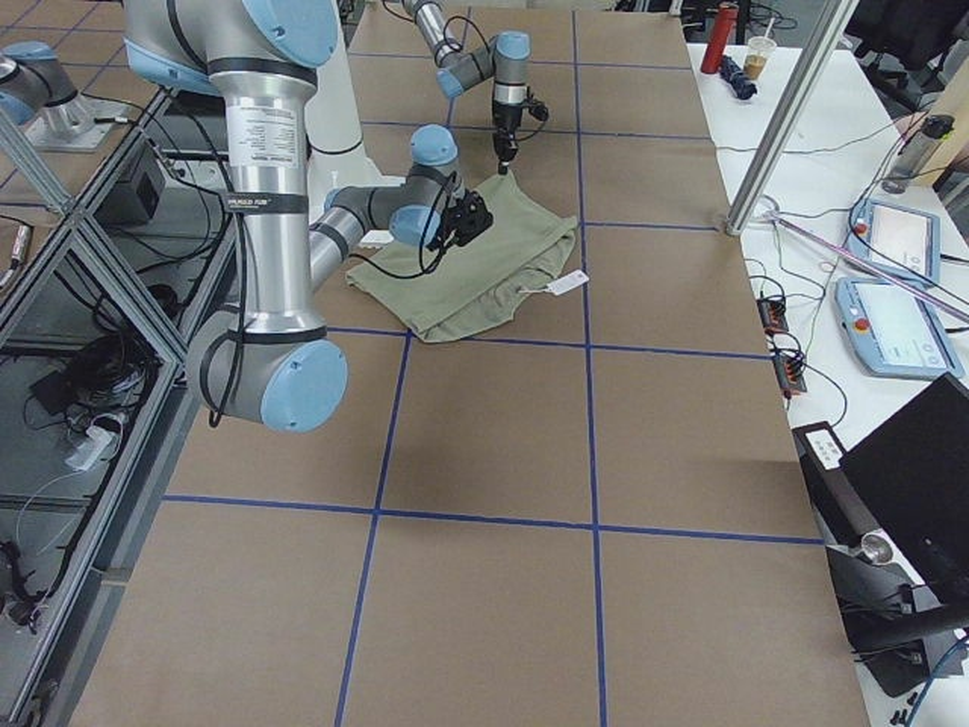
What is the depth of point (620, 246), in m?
1.42
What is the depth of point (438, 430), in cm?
111.6
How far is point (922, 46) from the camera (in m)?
2.86
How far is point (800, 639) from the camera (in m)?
0.90
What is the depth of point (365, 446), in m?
1.10
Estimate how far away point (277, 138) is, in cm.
61.6
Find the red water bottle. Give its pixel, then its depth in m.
(722, 28), 1.945 m
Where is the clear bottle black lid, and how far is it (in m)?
(916, 147), 1.625 m
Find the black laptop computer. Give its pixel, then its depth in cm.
(915, 465), 86.0 cm
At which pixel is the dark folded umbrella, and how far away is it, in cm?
(730, 70), 203.8 cm
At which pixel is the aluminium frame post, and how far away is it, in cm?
(827, 34), 102.7 cm
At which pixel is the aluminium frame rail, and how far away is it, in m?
(73, 211), 1.543 m
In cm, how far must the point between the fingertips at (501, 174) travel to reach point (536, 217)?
16.1
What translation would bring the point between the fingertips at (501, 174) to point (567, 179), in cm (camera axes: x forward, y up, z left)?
5.2, 0.4, -18.5
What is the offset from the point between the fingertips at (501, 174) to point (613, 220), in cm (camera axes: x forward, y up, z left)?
-4.3, -13.4, -29.4
